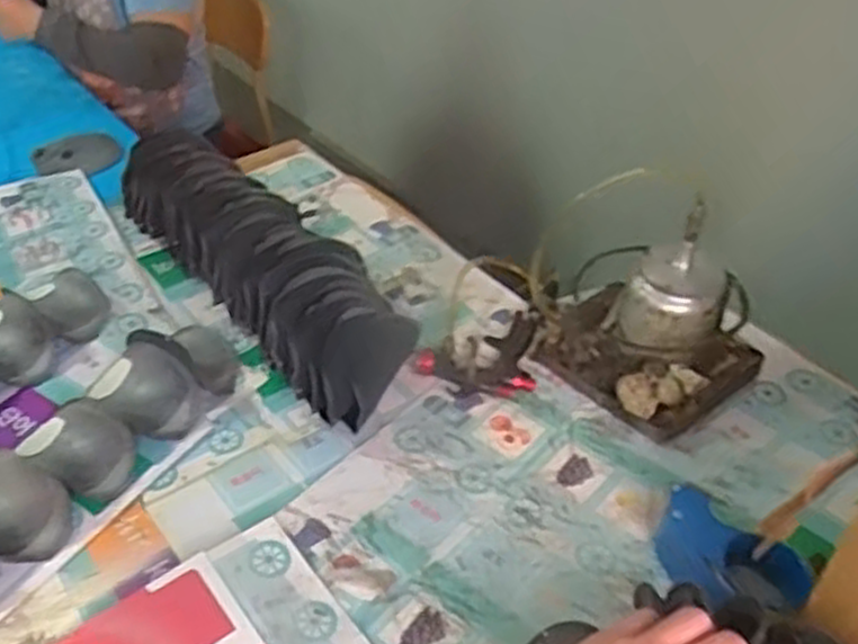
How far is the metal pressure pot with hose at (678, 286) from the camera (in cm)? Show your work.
Endpoints: (705, 212), (605, 319)
True size: about 16.6 cm
Apparent size = sqrt((705 - 605)^2 + (319 - 212)^2) = 146 px
Focal length: about 900 px
Depth = focal length * true size / apparent size = 900 * 16.6 / 146 = 102.3 cm
